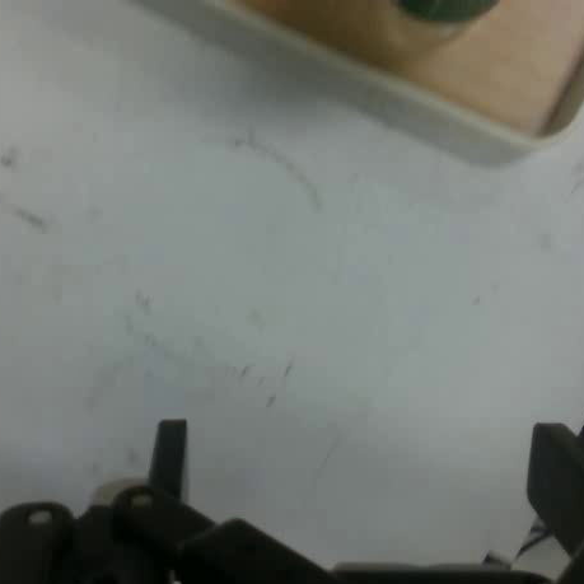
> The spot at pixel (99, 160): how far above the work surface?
roughly 0.0 cm
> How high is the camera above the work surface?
roughly 37.3 cm
